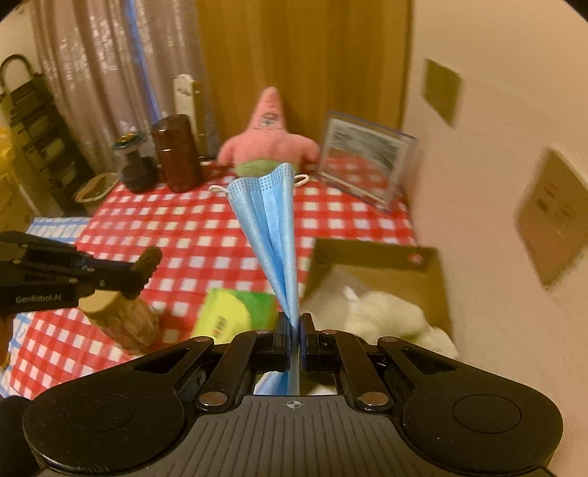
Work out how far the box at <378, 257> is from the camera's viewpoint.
Maybe 0.45 m.
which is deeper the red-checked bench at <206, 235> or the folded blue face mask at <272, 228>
The red-checked bench is further away.
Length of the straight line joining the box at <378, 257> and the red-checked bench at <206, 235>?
Looks like 0.35 m.
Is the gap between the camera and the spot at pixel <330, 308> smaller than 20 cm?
no
